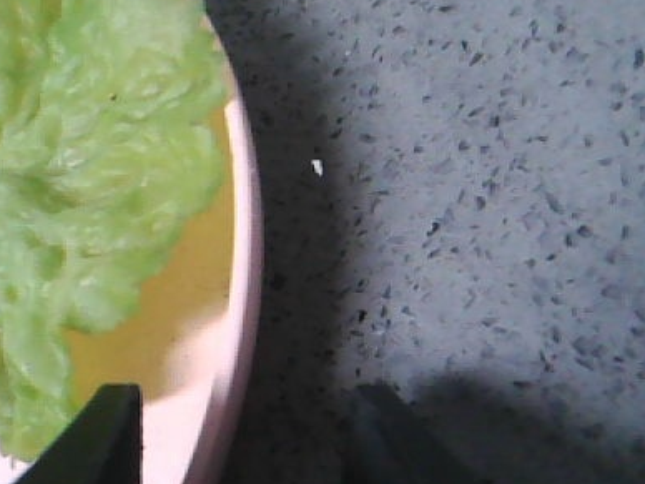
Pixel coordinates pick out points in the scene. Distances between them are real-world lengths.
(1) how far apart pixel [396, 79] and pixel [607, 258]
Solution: Around 55 millimetres, point to point.
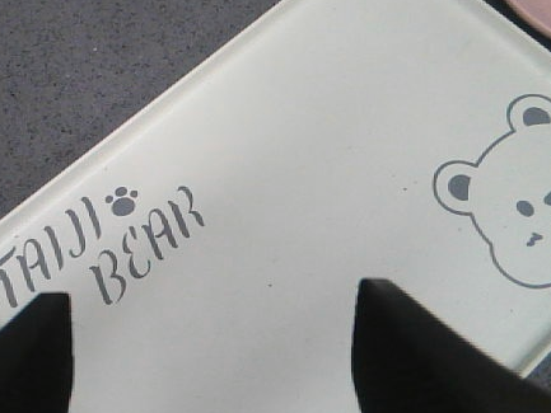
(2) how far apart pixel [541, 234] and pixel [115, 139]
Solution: Around 265 millimetres, point to point.
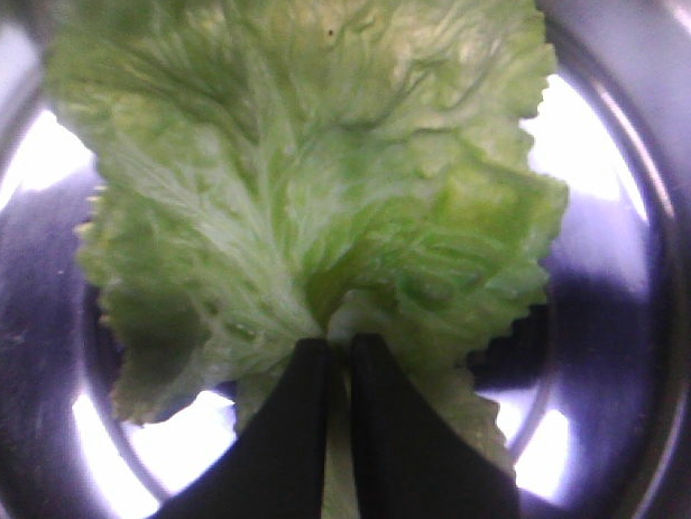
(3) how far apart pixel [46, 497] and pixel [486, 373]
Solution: Around 113 millimetres, point to point.
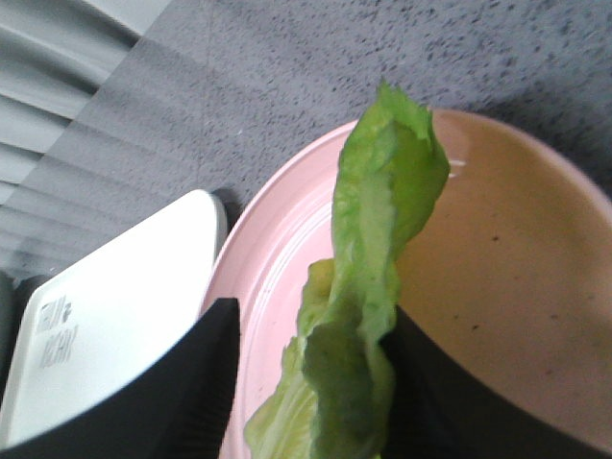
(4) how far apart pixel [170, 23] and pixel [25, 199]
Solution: Around 486 millimetres, point to point.
